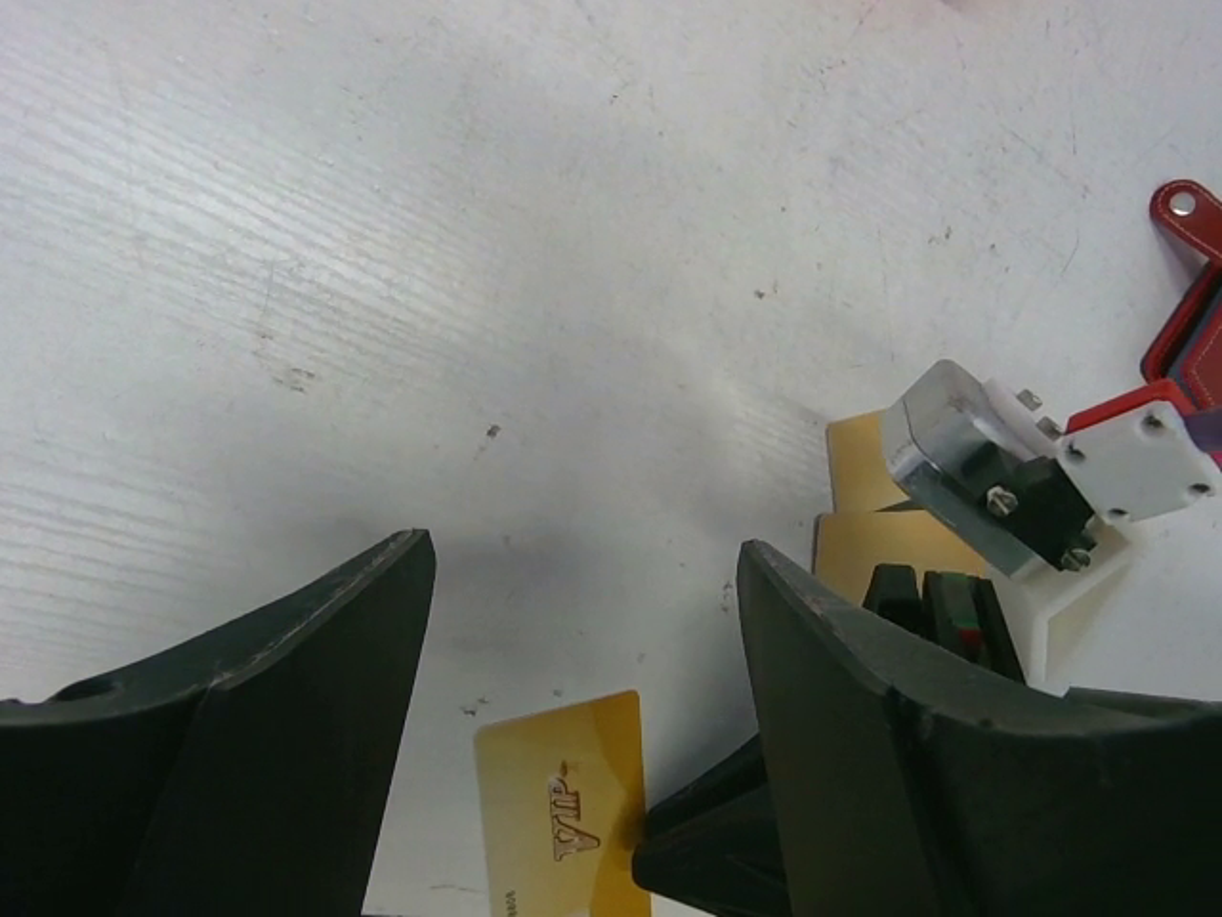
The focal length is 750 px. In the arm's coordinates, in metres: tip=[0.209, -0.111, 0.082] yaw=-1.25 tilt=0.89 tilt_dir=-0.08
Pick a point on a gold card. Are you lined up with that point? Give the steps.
Gold card: pixel (562, 772)
Going straight down, the gripper lands at: (484, 506)
Gap right in the image ≈ 0.024 m
Gap up in the image ≈ -0.085 m
Image right, in the arm's axes = (cos(yaw), sin(yaw)) = (cos(-1.25), sin(-1.25)) = (0.315, -0.949)
Image up, in the arm's axes = (-sin(yaw), cos(yaw)) = (0.949, 0.315)
Move = gap right · image right + gap up · image up = 0.024 · (0.315, -0.949) + (-0.085) · (0.949, 0.315) = (-0.073, -0.050) m
New position = tip + move = (0.209, -0.111) + (-0.073, -0.050) = (0.136, -0.161) m
Length of the move = √((-0.073)² + (-0.050)²) = 0.088 m
Lined up (within 0.02 m)? 0.088 ≥ 0.02, so no
